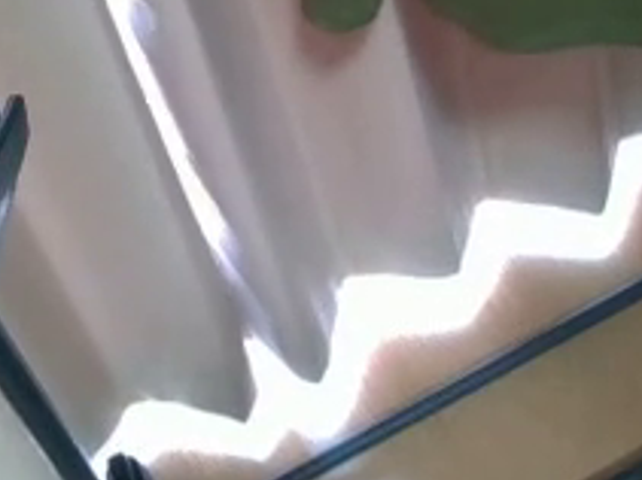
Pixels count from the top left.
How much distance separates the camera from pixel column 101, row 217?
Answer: 80.3 centimetres
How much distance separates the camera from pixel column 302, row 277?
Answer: 92.1 centimetres
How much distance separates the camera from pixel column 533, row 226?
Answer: 106.3 centimetres
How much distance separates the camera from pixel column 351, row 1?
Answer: 71.1 centimetres
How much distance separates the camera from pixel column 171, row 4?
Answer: 66.9 centimetres
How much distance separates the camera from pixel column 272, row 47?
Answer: 77.8 centimetres
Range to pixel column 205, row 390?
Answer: 97.1 centimetres
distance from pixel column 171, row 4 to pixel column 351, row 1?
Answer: 13.2 centimetres
